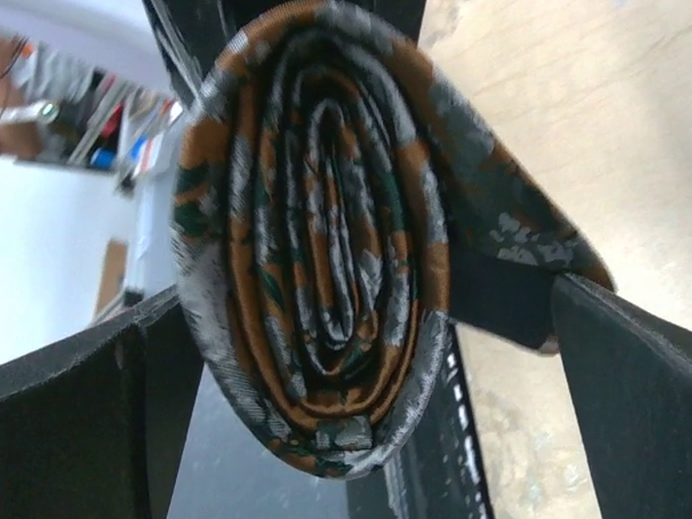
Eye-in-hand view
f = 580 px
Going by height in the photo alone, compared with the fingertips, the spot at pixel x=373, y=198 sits higher.
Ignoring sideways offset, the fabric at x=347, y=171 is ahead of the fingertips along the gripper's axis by 0.018 m.
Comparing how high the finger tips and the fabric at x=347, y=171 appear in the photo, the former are lower.
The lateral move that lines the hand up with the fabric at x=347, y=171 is 0.008 m to the left.
